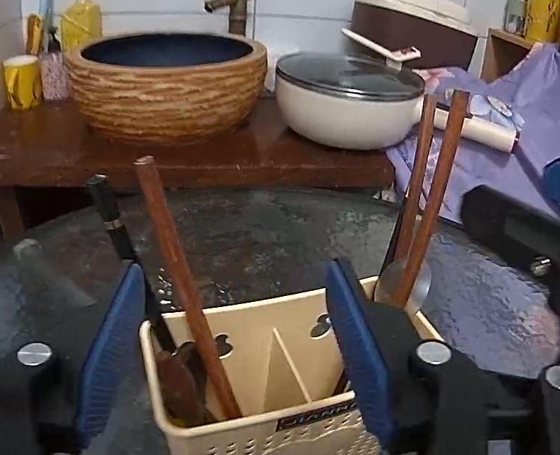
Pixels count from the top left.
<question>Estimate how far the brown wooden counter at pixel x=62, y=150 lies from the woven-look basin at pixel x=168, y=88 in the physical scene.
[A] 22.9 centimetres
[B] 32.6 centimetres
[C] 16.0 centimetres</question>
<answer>A</answer>
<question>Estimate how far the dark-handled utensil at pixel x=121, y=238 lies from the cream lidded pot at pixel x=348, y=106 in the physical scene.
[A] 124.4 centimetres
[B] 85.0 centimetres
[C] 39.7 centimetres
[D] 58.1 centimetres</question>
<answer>D</answer>
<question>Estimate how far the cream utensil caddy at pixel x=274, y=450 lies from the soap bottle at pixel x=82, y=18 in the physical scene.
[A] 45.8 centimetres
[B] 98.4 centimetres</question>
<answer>B</answer>
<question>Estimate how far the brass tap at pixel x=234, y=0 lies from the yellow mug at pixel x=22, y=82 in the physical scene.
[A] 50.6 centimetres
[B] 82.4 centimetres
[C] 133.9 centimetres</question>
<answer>A</answer>
